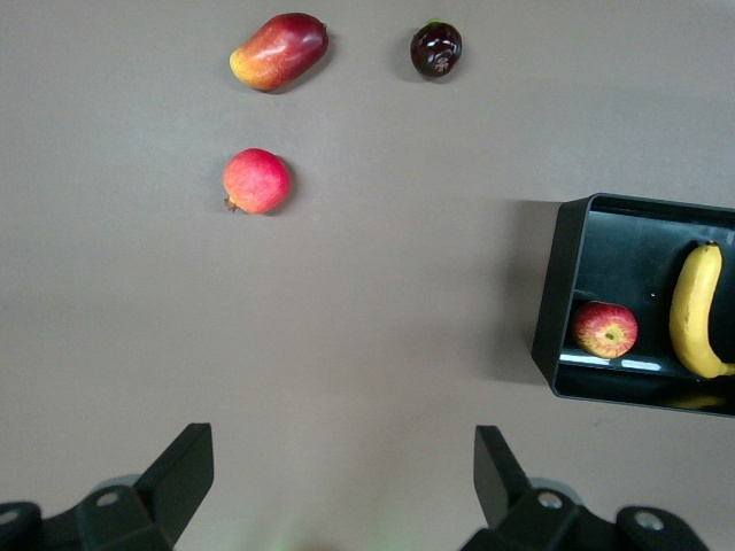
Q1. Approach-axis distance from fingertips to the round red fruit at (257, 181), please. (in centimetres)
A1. 37.7 cm

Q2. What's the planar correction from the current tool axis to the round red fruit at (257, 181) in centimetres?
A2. Left 12.5 cm and up 14.7 cm

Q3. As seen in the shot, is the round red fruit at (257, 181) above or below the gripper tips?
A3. Above

